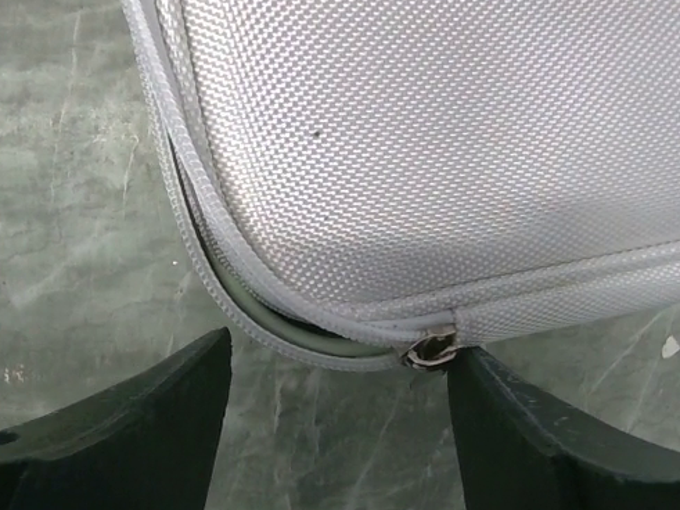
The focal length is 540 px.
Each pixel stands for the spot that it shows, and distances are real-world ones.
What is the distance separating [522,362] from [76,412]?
17.4 centimetres

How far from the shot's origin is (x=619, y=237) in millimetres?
124

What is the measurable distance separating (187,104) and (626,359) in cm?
20.8

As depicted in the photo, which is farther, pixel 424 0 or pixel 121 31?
pixel 121 31

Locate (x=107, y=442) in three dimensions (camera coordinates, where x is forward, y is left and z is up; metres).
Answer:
(0.078, 0.034, -0.027)

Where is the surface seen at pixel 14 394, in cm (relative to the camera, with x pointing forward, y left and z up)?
(18.6, 11.1, -4.8)

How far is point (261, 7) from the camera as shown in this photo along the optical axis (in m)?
0.10

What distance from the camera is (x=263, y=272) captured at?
10.5cm

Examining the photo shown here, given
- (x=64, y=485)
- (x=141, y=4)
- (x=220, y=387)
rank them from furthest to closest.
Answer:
(x=220, y=387) → (x=141, y=4) → (x=64, y=485)

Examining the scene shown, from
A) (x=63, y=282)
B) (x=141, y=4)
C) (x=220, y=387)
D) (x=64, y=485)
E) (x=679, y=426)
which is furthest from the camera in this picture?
(x=679, y=426)

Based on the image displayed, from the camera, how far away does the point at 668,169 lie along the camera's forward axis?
0.405 ft

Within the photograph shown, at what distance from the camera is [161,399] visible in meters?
0.10

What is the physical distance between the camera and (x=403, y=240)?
0.365 ft

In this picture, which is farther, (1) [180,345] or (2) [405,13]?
(1) [180,345]

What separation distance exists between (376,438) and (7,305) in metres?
0.14

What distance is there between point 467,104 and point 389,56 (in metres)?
0.02

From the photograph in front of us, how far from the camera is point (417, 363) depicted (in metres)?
0.12

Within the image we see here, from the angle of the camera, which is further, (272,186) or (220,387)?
(220,387)

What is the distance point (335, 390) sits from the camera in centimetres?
20.4

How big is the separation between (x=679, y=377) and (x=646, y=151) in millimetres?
155

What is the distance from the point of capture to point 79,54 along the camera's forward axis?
18.6 cm

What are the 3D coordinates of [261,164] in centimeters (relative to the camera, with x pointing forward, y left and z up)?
(10.5, 1.5, 1.7)

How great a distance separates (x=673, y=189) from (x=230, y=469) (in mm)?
169
